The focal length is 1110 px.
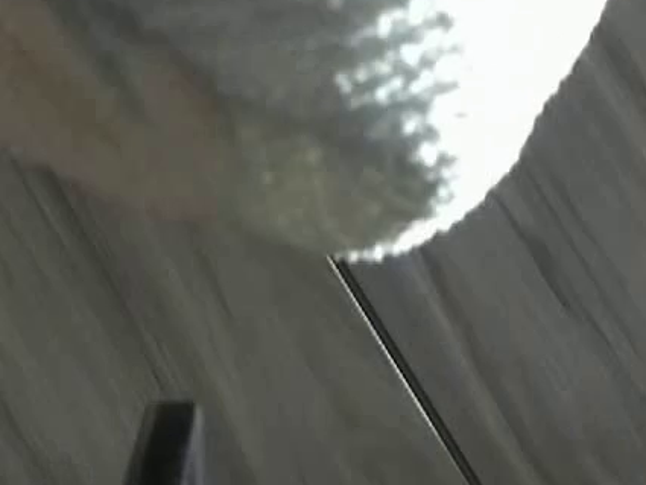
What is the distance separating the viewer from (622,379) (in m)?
0.721

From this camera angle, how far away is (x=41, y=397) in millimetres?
700

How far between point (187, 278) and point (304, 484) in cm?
15.2

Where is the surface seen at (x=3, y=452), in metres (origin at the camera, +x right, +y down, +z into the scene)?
(-0.202, 0.133, 0.694)

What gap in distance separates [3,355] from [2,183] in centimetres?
10.9

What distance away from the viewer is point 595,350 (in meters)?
0.720

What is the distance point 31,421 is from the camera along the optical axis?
2.289 feet

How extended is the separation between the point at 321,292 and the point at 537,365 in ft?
0.480

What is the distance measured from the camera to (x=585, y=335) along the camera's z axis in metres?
0.720

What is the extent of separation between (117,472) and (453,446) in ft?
0.707

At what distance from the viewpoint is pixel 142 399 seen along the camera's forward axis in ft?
2.319

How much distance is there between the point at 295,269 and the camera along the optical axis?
0.722m

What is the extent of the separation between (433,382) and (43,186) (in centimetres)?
27.9

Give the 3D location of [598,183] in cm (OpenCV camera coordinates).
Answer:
(17.7, -3.8, 72.5)

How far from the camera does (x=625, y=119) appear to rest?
28.70 inches

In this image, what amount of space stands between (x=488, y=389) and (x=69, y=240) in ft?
0.933

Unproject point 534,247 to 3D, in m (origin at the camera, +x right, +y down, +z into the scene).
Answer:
(0.135, 0.003, 0.719)

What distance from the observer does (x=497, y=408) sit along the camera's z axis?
0.712m
